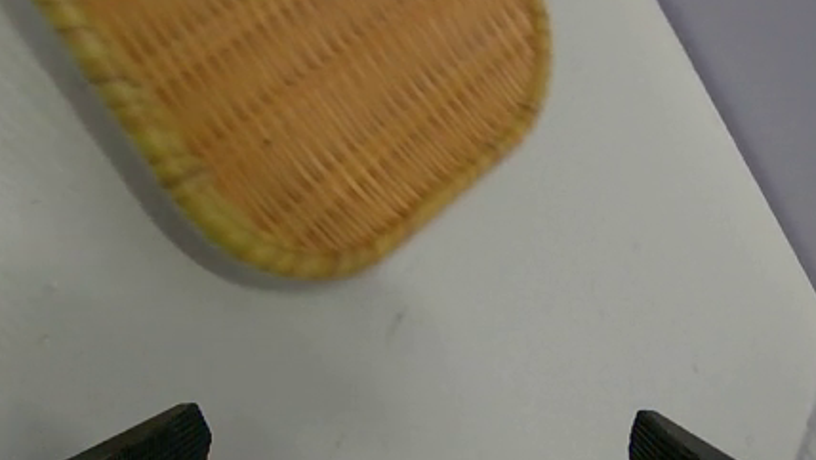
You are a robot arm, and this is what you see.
Prompt: How far past the fingertips, in the pointing direction, is the yellow woven plate seen at (313, 44) (metres)? Roughly is fine.
Response: 0.17 metres

Prompt: Would you say the yellow woven plate seen at (313, 44) is left or right of the gripper?
Response: left

